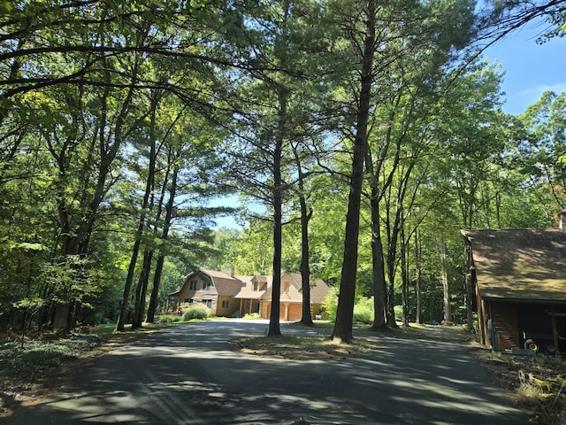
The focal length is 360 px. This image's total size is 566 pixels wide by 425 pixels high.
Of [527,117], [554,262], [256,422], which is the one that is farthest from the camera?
[527,117]

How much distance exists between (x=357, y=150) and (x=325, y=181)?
479cm

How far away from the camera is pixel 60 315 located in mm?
13195

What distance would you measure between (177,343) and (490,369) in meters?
9.40

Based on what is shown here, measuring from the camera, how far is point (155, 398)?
18.4 feet

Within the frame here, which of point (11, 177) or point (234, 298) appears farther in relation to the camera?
point (234, 298)

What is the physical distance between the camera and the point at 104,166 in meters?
13.3

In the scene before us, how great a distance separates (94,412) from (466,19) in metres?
8.38

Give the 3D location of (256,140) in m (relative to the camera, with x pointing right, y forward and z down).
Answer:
(-0.86, 11.54, -2.30)

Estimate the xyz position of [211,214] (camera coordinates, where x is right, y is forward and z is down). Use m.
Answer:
(-4.26, 21.67, 0.13)

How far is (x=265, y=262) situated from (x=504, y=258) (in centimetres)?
3932

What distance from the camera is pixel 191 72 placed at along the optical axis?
6.57 meters

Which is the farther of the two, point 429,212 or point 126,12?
point 429,212

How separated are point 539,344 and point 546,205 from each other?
20.9 m

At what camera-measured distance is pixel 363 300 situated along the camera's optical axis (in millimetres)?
37969

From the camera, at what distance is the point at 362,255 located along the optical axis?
2941 centimetres

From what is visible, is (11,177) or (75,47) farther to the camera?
(11,177)

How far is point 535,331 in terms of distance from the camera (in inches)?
533

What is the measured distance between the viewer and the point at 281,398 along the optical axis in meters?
5.77

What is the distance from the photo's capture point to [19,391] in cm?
589

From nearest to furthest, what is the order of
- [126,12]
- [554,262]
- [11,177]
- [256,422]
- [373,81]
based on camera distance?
[256,422], [126,12], [11,177], [373,81], [554,262]

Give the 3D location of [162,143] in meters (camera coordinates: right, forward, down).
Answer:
(-5.68, 17.03, -3.22)

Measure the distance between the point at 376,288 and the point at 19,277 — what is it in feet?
53.2
